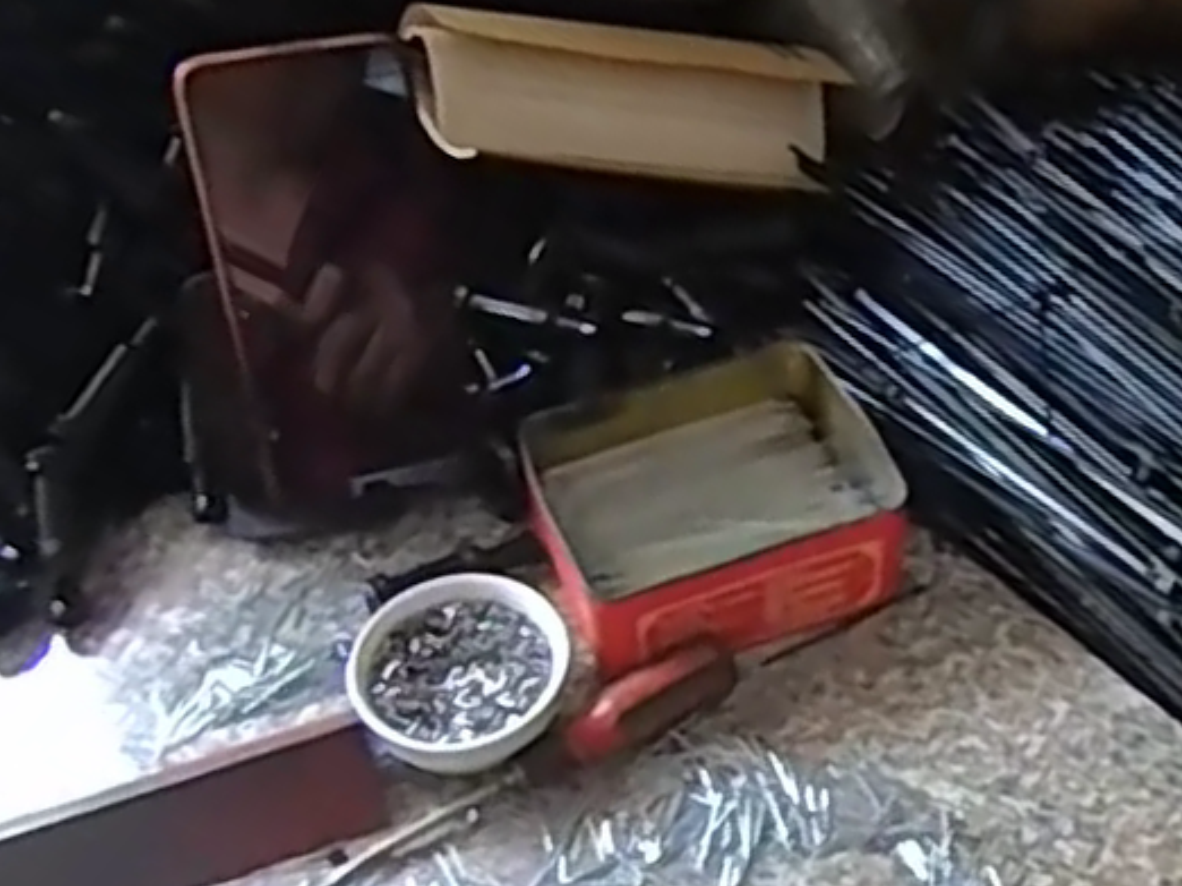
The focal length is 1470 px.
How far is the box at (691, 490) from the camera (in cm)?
54.1
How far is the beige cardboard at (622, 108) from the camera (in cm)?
65.1
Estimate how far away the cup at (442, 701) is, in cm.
50.3
